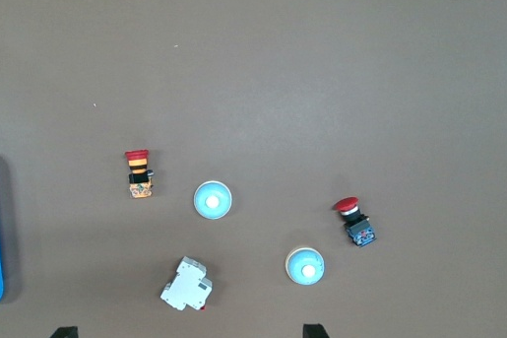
<question>Would a 30mm slot accommodate the white breaker widthwise? True or false?</question>
<answer>False</answer>
<question>Depth of the bells from the viewer, in mm?</question>
<answer>617mm</answer>
<question>Report the depth value at the white breaker. I need it in mm.</question>
<answer>628mm</answer>
